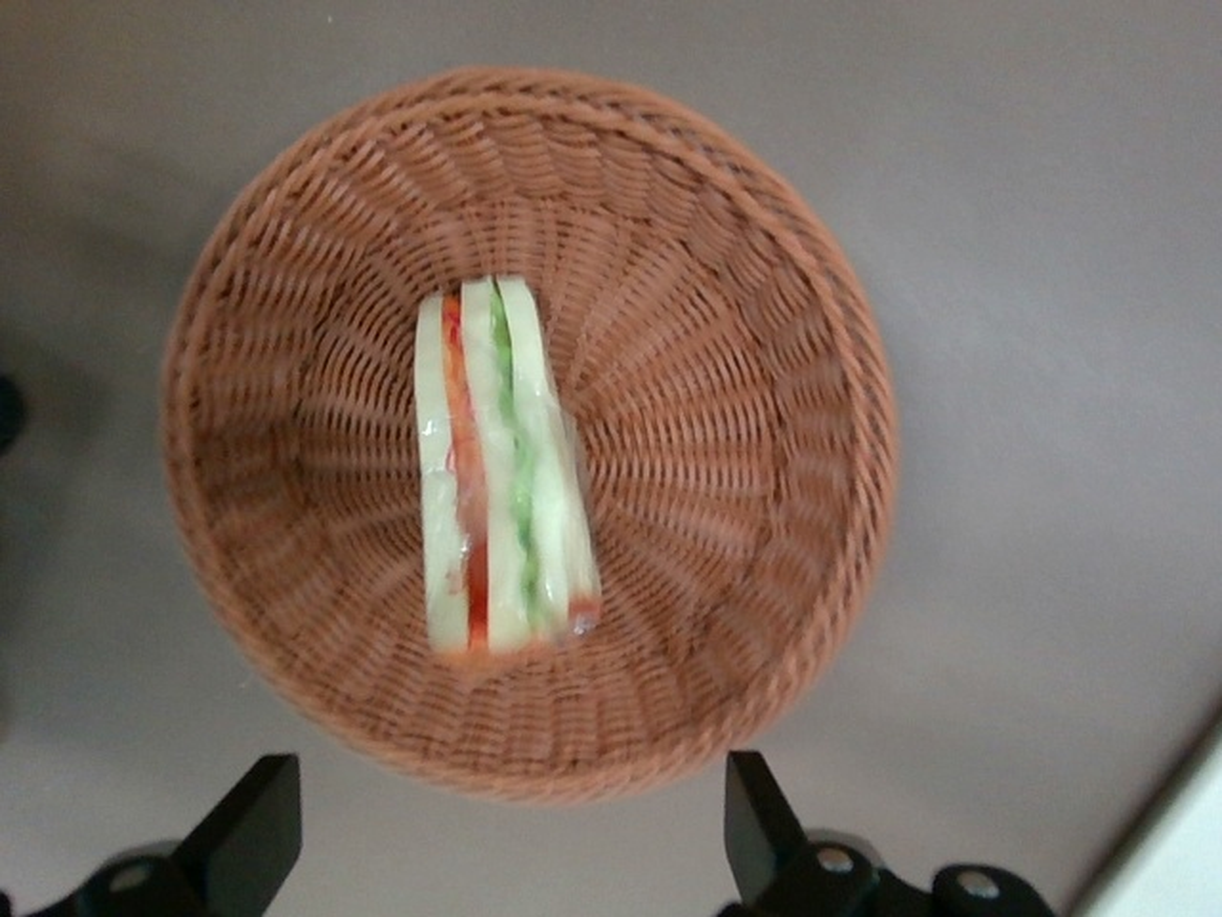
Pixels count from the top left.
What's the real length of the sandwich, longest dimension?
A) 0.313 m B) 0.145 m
B
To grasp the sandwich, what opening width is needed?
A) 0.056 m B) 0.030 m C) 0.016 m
A
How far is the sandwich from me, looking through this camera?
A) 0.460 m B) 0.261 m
B
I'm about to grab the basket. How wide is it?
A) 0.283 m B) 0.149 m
A
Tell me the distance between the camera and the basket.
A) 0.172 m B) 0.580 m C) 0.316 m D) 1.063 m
C
